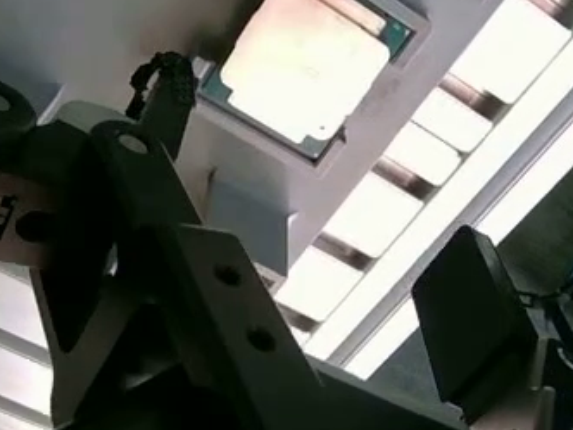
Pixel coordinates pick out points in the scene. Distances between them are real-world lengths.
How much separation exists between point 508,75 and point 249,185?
0.10 m

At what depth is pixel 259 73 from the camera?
21.6cm

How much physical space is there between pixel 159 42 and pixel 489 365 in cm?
15.2

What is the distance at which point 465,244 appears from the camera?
0.15 m

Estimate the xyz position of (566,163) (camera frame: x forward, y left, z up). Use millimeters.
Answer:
(257, -105, 19)

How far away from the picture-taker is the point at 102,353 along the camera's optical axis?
0.10 meters

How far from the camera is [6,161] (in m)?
0.10

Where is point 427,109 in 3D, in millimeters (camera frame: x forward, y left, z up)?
(245, -50, 38)

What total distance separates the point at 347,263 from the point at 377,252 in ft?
0.04

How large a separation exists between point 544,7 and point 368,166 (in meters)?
0.08

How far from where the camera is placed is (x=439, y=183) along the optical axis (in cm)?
26.2

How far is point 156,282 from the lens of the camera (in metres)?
0.09

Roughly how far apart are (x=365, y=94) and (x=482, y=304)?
102 mm

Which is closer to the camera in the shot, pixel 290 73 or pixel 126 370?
pixel 126 370

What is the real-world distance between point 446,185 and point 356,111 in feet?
0.17

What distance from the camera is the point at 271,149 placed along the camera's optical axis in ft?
0.76

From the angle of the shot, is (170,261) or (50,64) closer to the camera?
(170,261)

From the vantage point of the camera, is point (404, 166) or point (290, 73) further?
point (404, 166)

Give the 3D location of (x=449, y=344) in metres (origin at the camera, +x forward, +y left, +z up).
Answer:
(0.138, -0.033, -0.026)

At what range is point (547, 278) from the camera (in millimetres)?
1343

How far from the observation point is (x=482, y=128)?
250 mm

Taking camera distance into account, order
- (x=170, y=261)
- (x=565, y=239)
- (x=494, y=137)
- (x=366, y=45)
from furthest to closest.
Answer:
1. (x=565, y=239)
2. (x=494, y=137)
3. (x=366, y=45)
4. (x=170, y=261)

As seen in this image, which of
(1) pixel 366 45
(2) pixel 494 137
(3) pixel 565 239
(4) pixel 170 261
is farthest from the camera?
(3) pixel 565 239
